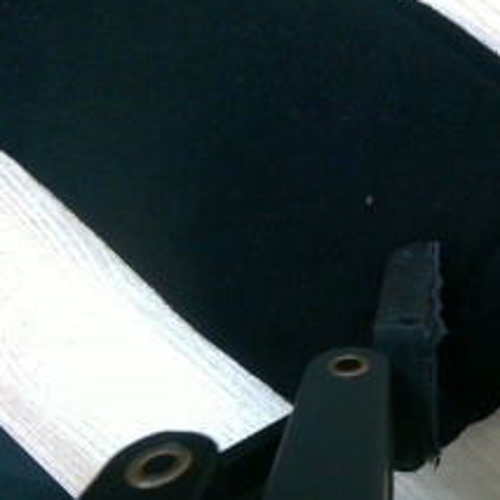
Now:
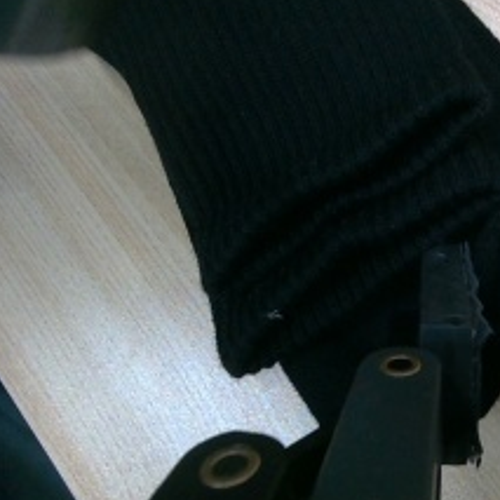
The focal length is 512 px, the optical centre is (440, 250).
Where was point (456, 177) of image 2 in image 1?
moved
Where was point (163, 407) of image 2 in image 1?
[9, 244]
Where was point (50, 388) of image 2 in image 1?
out of view
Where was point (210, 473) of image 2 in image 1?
on the gripper
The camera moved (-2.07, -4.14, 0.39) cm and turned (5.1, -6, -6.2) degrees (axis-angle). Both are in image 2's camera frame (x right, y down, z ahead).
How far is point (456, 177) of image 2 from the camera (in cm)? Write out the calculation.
Match in image 1: it moved, so can't triangulate
Estimated depth ~ 9.5 cm
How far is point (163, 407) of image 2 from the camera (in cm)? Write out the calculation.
Match in image 1: (9, 244)
Lens distortion: too large to triangulate
Estimated depth ~ 13.2 cm
